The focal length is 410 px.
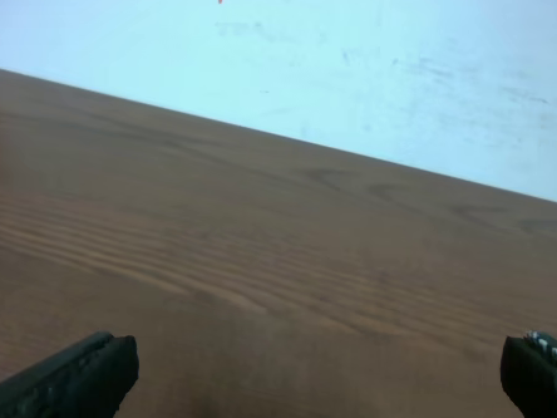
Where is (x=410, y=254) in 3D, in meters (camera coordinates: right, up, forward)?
(0.139, -0.047, 0.416)

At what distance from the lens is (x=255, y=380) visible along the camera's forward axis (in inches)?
10.69

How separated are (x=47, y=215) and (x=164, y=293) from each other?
0.475 ft

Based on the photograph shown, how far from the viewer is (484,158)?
22.56 inches

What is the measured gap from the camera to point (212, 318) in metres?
0.311

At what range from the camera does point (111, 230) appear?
37.9 centimetres

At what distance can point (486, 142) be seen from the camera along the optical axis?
56.1cm

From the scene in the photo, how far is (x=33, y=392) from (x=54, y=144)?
1.584 feet

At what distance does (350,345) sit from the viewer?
305 mm

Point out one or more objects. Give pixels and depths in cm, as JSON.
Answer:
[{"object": "pale blue wall", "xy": [420, 62], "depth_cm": 52.8}]

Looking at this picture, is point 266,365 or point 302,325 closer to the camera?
point 266,365

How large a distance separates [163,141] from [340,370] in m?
0.380

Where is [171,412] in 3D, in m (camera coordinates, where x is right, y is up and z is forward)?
(-0.063, -0.120, 0.247)

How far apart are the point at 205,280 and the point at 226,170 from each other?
19.5 cm

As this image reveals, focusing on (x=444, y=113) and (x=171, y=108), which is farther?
(x=171, y=108)

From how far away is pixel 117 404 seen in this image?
0.091 meters

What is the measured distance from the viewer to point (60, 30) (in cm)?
60.9

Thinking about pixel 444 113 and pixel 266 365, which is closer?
pixel 266 365
